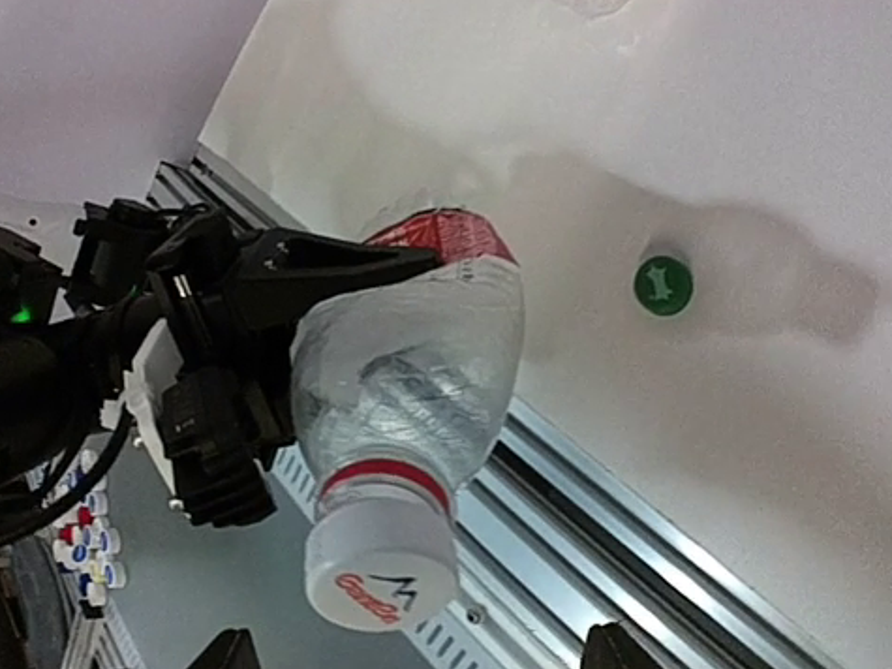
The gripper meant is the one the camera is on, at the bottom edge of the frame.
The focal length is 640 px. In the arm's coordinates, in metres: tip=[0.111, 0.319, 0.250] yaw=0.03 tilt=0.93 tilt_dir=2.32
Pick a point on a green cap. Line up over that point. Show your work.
Green cap: at (661, 279)
Spot straight below the gripper: (750, 516)
Error right in the picture ≈ -0.032 m
Error up in the picture ≈ 0.119 m
Picture right, in the arm's axes = (cos(yaw), sin(yaw)) = (cos(0.03), sin(0.03)) = (1.000, 0.030)
Picture up, in the arm's axes = (-sin(yaw), cos(yaw)) = (-0.030, 1.000)
Move = error right * picture right + error up * picture up = -0.032 * (1.000, 0.030) + 0.119 * (-0.030, 1.000) = (-0.036, 0.118) m
Target = tip + move = (0.111, 0.319) + (-0.036, 0.118) = (0.075, 0.437) m
Length of the move = sqrt((-0.036)^2 + 0.118^2) = 0.123 m
Lined up before the move (within 0.02 m)? 0.123 >= 0.02, so no
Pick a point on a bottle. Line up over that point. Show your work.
Bottle: at (402, 367)
Spot straight below the gripper: (750, 516)
Error right in the picture ≈ -0.049 m
Error up in the picture ≈ 0.060 m
Picture right, in the arm's axes = (cos(yaw), sin(yaw)) = (cos(0.03), sin(0.03)) = (1.000, 0.030)
Picture up, in the arm's axes = (-sin(yaw), cos(yaw)) = (-0.030, 1.000)
Move = error right * picture right + error up * picture up = -0.049 * (1.000, 0.030) + 0.060 * (-0.030, 1.000) = (-0.051, 0.059) m
Target = tip + move = (0.111, 0.319) + (-0.051, 0.059) = (0.060, 0.378) m
Length of the move = sqrt((-0.051)^2 + 0.059^2) = 0.078 m
Lined up before the move (within 0.02 m)? 0.078 >= 0.02, so no
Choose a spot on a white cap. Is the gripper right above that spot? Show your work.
White cap: at (382, 564)
Spot straight below the gripper: (750, 516)
Error right in the picture ≈ -0.016 m
Error up in the picture ≈ 0.013 m (as if seen from straight overhead; perspective puts the point's pixel below the landing spot)
Picture right, in the arm's axes = (cos(yaw), sin(yaw)) = (cos(0.03), sin(0.03)) = (1.000, 0.030)
Picture up, in the arm's axes = (-sin(yaw), cos(yaw)) = (-0.030, 1.000)
Move = error right * picture right + error up * picture up = -0.016 * (1.000, 0.030) + 0.013 * (-0.030, 1.000) = (-0.016, 0.013) m
Target = tip + move = (0.111, 0.319) + (-0.016, 0.013) = (0.095, 0.332) m
Length of the move = sqrt((-0.016)^2 + 0.013^2) = 0.021 m
Lined up (within 0.02 m)? 0.021 >= 0.02, so no
